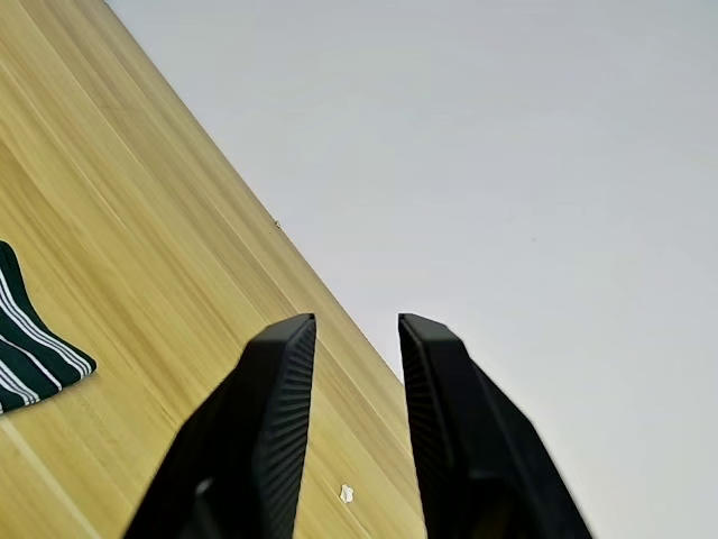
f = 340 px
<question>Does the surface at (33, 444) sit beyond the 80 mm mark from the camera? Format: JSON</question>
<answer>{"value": true}</answer>
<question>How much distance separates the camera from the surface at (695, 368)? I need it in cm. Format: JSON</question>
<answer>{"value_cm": 58.1}</answer>
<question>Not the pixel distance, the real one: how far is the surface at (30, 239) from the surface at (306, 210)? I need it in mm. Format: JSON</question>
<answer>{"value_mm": 488}</answer>
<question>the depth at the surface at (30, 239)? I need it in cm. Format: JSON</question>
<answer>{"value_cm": 26.5}</answer>
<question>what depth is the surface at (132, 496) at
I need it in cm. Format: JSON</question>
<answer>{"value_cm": 21.5}</answer>
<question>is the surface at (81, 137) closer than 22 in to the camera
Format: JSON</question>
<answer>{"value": true}</answer>
